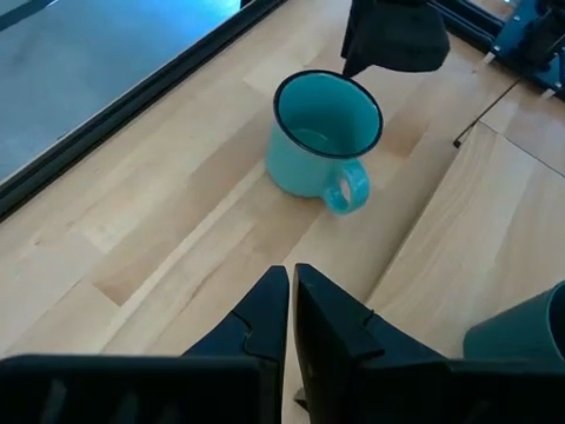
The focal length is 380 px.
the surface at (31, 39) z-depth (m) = 1.501
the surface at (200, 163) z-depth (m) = 0.437
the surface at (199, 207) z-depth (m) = 0.412
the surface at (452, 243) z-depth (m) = 0.413
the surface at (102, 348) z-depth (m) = 0.328
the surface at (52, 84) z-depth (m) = 1.424
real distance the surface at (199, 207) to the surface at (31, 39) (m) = 1.610
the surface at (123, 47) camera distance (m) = 1.585
